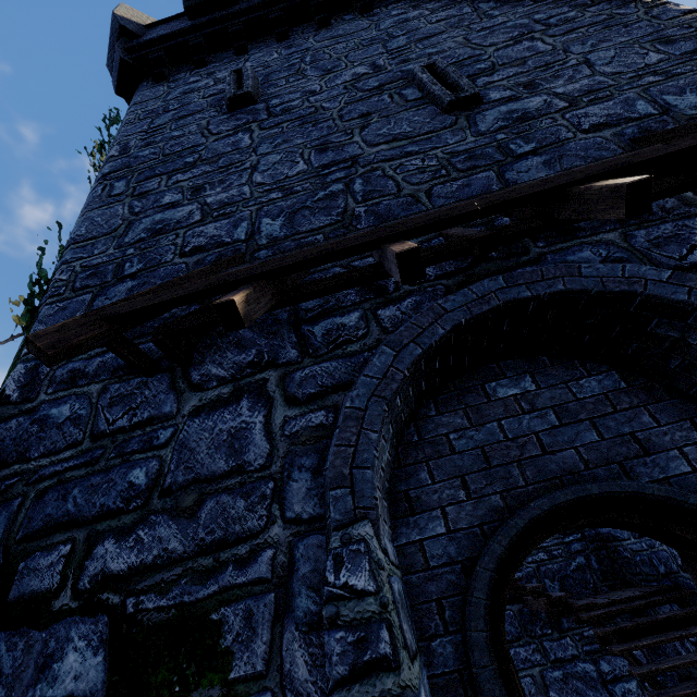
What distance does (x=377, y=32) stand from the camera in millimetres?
7078

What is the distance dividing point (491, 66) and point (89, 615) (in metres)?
7.51

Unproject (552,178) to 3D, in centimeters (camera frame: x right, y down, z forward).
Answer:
(140, -117, 239)

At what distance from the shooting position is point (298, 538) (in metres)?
2.12

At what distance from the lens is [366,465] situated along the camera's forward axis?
2193 mm

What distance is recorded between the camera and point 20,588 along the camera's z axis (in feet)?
7.48

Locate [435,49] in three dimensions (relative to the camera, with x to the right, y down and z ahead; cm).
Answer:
(148, -512, 596)

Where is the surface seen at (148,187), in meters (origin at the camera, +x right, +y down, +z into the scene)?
(-2.98, -2.39, 5.19)

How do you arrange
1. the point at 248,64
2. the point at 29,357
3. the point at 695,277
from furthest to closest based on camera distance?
1. the point at 248,64
2. the point at 29,357
3. the point at 695,277

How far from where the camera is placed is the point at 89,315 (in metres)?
2.47

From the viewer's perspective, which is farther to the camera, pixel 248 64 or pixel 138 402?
pixel 248 64

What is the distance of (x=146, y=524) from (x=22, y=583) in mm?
868

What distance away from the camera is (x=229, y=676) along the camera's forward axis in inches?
71.5

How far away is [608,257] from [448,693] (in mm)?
3316

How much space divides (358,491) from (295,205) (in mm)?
3349

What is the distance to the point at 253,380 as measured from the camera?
2.84 metres

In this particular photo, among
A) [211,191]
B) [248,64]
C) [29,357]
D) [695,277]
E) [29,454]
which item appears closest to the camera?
[695,277]

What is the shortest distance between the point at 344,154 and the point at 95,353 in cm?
375

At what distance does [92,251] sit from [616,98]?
6.66 meters

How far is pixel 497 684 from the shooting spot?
2.10 metres

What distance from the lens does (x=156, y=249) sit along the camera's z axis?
421cm

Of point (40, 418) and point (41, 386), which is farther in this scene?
point (41, 386)

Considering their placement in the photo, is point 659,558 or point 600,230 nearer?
point 600,230
